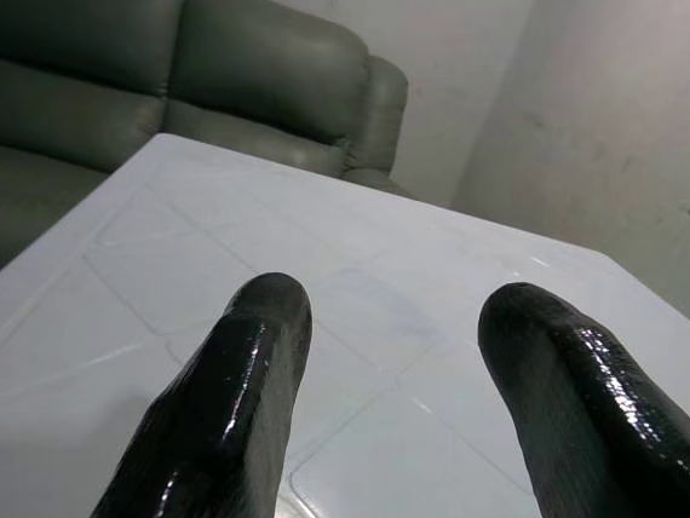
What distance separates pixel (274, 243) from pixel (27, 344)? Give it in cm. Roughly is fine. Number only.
25
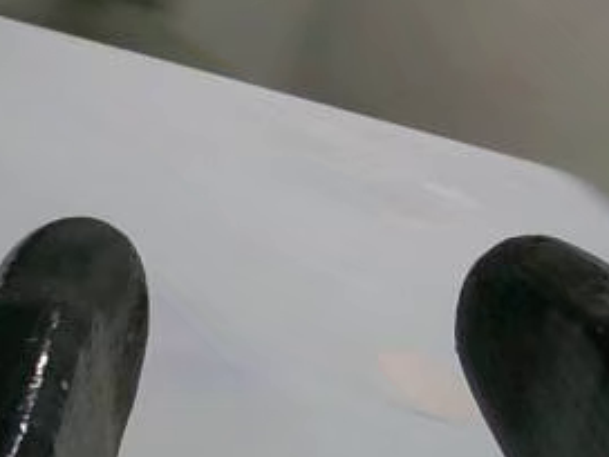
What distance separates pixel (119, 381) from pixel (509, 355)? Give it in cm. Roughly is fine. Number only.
4
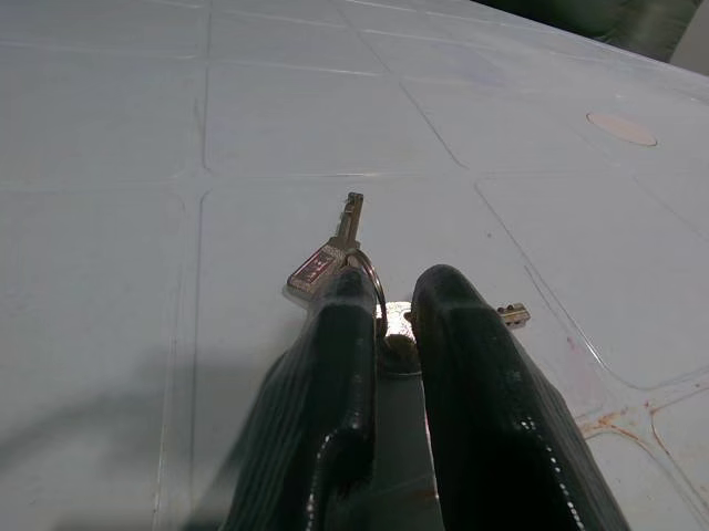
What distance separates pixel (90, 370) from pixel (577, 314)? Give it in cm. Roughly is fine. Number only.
13
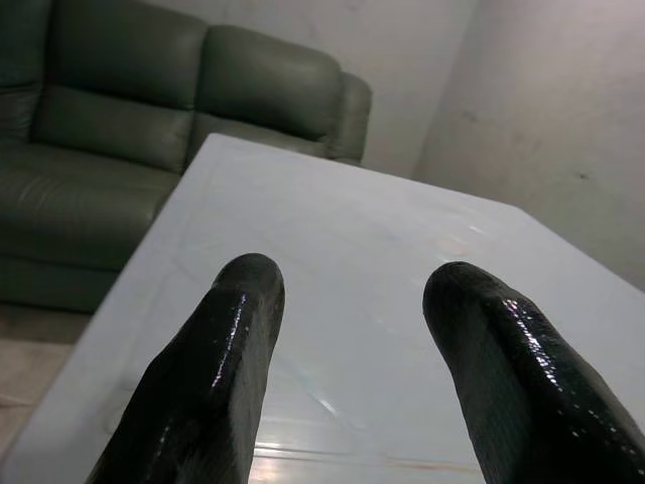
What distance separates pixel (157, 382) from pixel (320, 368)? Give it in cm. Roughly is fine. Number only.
23
